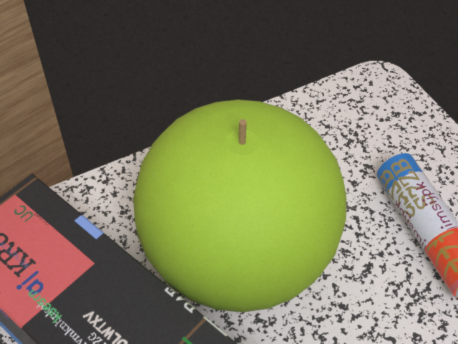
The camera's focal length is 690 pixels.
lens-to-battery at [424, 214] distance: 288 mm
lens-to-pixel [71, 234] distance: 258 mm
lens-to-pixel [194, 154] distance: 235 mm
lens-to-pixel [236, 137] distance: 236 mm
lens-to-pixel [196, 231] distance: 228 mm
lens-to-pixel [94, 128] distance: 1237 mm
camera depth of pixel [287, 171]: 231 mm
